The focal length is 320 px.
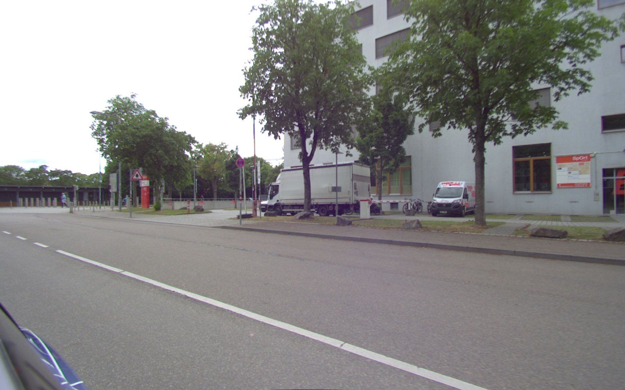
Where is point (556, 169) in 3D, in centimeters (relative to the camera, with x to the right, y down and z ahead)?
(1711, -162, 2233)

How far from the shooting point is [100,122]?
3177 cm

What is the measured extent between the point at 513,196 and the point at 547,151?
669 centimetres

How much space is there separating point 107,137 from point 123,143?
6847 mm

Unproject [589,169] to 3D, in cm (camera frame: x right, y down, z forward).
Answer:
(1843, -154, 2124)

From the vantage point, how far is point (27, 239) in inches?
478

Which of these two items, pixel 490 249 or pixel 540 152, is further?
pixel 540 152

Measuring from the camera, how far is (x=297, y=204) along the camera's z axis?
23.4 m

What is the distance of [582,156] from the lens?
2144 centimetres

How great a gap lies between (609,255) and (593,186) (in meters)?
19.2

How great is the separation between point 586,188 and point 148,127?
31584 millimetres

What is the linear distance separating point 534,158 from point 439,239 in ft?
63.1

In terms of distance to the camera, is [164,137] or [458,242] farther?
[164,137]

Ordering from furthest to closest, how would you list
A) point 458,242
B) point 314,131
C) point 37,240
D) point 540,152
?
point 540,152, point 314,131, point 37,240, point 458,242

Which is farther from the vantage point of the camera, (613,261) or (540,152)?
(540,152)

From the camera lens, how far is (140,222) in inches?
765

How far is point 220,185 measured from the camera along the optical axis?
250 ft

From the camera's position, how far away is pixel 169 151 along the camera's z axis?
25722mm

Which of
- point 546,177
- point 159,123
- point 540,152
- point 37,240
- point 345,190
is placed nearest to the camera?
point 37,240

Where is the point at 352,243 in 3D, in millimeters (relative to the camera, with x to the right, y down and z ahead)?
(1345, 1444, 9761)

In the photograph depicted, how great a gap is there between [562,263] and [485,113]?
22.4 feet

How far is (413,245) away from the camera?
885 cm

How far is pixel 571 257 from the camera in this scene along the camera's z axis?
6.75 m
